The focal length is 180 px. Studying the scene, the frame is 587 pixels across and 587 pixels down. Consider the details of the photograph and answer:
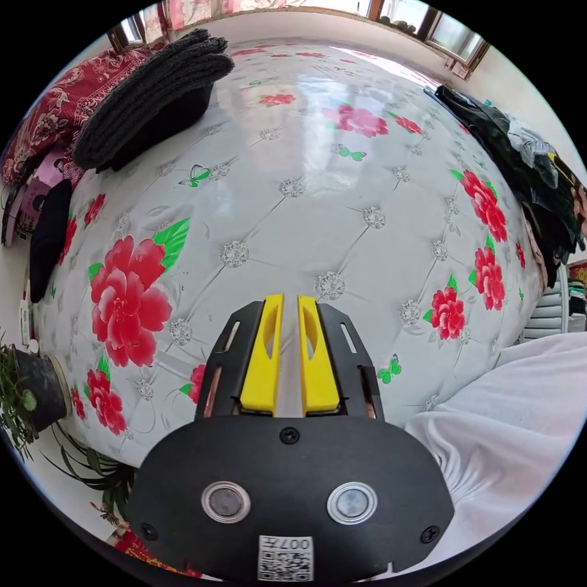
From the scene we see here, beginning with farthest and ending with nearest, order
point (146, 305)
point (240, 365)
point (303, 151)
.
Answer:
point (303, 151), point (146, 305), point (240, 365)

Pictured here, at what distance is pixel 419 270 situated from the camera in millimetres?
215

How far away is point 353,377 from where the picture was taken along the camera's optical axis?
6.9cm

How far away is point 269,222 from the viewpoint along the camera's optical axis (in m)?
0.22

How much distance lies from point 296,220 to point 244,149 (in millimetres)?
172

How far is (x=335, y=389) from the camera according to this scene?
0.214 feet

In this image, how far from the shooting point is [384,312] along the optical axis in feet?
0.68

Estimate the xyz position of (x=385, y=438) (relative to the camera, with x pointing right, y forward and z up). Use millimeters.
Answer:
(31, 42, -48)

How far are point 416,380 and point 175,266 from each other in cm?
35.8

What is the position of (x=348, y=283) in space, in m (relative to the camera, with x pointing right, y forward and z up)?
(0.066, 0.209, 0.013)

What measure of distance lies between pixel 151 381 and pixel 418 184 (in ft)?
1.74

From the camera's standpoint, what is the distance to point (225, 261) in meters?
0.21

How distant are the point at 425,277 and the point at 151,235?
1.332ft

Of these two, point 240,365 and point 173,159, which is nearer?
point 240,365

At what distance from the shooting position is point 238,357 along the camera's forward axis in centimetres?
7.6

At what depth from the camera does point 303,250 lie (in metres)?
0.21

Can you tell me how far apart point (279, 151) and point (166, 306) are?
28.7 cm

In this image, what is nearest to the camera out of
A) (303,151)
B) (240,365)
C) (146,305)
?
(240,365)

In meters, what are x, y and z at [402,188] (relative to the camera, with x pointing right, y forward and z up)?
(0.179, 0.233, 0.174)

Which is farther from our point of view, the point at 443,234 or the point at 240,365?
the point at 443,234

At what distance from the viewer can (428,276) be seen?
21.5 centimetres

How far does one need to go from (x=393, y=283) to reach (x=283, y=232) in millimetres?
155
